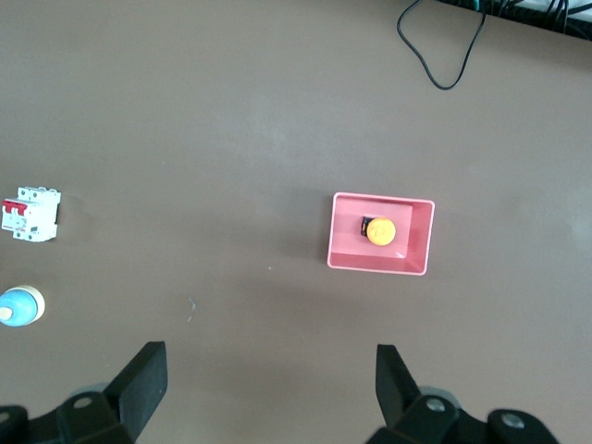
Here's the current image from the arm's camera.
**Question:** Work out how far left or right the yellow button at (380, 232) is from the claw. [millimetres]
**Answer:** The side offset from the fingertips to the yellow button at (380, 232) works out to 129 millimetres right.

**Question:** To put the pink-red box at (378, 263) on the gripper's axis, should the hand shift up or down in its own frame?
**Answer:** In the gripper frame, pointing straight at the pink-red box at (378, 263) requires the gripper to move down.

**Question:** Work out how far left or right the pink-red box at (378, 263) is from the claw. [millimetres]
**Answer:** The side offset from the fingertips to the pink-red box at (378, 263) works out to 139 millimetres right.

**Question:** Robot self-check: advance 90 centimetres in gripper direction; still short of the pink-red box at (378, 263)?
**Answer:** no

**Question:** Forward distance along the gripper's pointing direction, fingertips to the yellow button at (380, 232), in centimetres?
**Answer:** In the pointing direction, the distance still to close between the jaws and the yellow button at (380, 232) is 33.8 centimetres.

